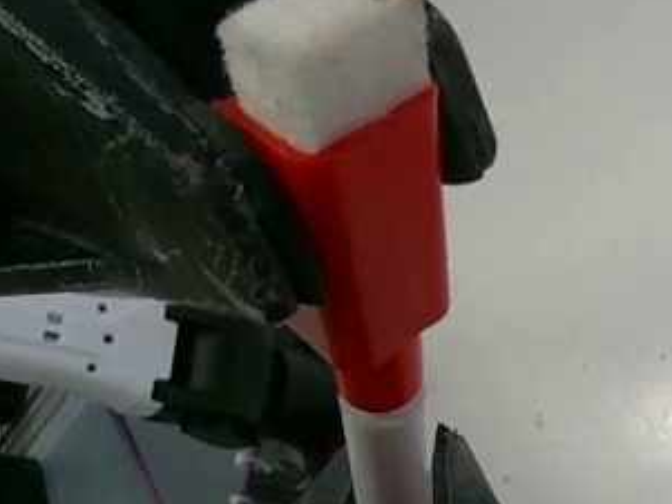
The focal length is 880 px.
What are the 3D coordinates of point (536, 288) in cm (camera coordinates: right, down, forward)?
(12.3, 2.2, 52.8)

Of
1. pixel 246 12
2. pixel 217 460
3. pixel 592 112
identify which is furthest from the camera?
pixel 217 460

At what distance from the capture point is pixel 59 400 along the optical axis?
3.159 ft

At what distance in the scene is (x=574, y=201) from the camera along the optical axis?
52.8cm

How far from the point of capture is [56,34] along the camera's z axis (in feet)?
0.23

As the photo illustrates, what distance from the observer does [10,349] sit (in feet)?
1.58

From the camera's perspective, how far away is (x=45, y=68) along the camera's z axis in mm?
69

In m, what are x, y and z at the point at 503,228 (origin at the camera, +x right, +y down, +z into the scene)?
(0.109, -0.015, 0.565)

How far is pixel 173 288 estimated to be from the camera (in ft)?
0.26

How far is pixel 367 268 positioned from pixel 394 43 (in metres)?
0.02

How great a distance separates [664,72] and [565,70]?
7.6cm

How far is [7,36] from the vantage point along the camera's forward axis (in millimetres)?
72

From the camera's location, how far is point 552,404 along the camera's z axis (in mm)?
491

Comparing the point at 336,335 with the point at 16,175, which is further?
the point at 16,175

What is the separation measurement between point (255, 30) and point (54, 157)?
3.0 cm

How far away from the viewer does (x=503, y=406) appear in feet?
1.70

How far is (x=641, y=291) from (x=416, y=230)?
432 mm

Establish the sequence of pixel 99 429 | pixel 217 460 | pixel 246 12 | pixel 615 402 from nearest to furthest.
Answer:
pixel 246 12 < pixel 615 402 < pixel 217 460 < pixel 99 429

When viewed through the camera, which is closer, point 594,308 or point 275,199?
point 275,199

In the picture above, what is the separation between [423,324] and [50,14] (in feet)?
0.13

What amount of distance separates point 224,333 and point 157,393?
0.183 feet

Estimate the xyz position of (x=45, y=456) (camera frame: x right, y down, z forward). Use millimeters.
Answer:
(-303, 216, 947)

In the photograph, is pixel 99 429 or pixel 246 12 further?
pixel 99 429
